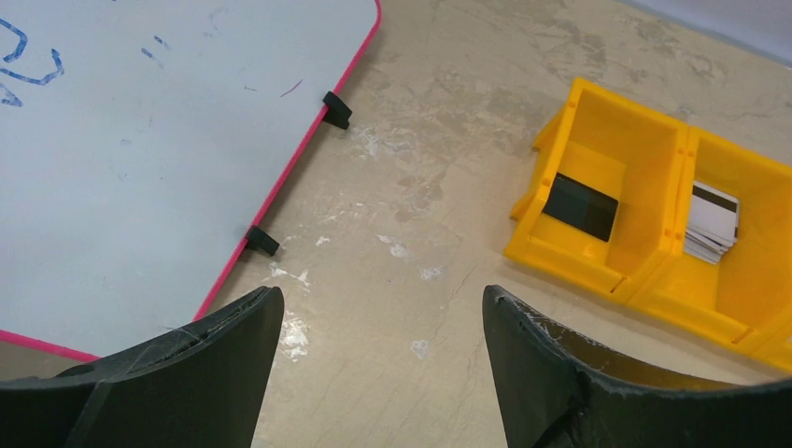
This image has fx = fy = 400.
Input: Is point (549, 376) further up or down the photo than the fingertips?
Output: down
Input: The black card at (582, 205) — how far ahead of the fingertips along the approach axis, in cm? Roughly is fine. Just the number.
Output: 22
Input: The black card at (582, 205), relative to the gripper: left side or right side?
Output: right
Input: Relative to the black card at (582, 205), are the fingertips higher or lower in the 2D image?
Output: lower
